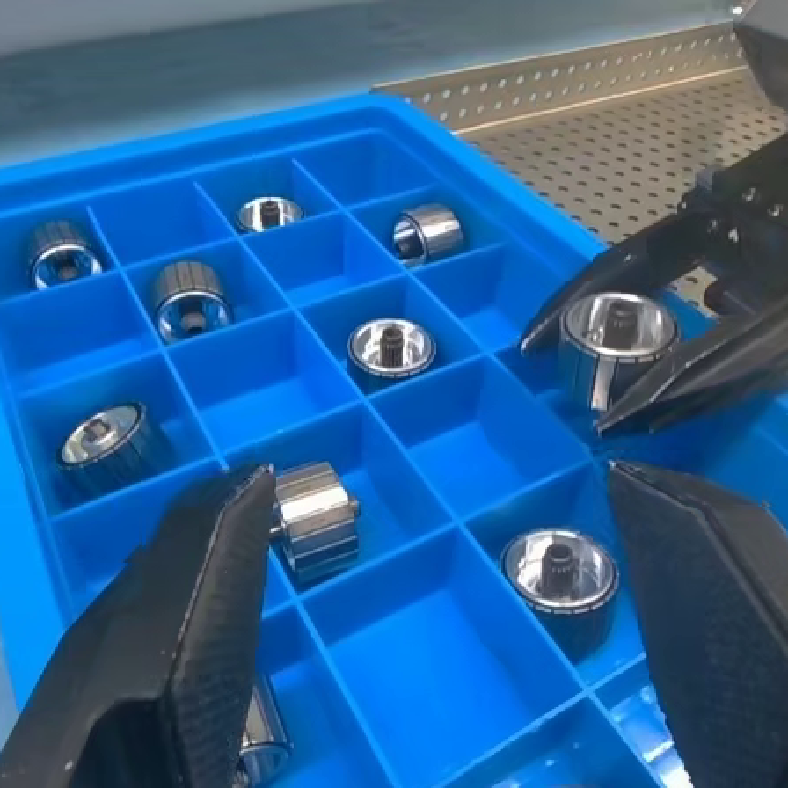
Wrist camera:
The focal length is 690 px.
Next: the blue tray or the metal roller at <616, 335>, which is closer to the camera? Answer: the blue tray
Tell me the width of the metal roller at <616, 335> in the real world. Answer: 3.9 cm
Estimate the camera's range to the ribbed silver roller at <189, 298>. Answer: 27.5 cm
